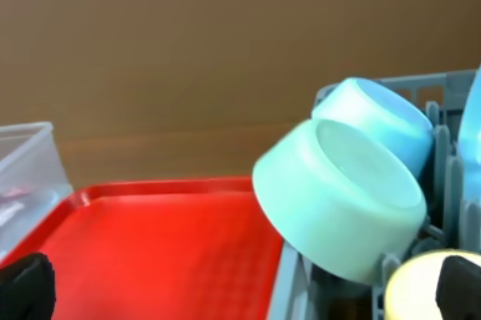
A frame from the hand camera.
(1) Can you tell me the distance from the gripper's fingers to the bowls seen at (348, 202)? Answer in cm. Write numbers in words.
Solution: fourteen centimetres
